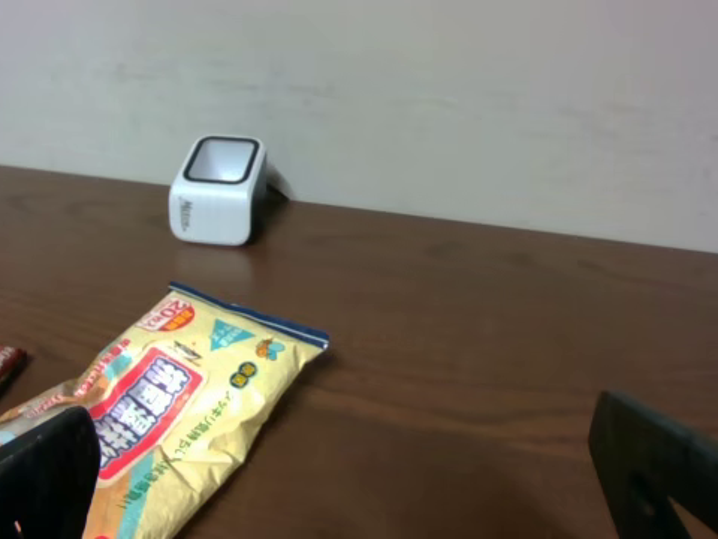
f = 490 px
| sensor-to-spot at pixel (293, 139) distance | 23 inches |
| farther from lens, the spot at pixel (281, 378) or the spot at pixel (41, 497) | the spot at pixel (281, 378) |
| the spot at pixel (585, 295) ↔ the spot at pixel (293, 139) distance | 15 inches |
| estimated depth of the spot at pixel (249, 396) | 11 inches |
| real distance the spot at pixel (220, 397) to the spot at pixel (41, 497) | 8 inches |
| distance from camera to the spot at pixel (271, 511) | 10 inches |
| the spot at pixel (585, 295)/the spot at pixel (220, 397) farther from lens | the spot at pixel (585, 295) |
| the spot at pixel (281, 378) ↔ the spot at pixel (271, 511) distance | 3 inches |
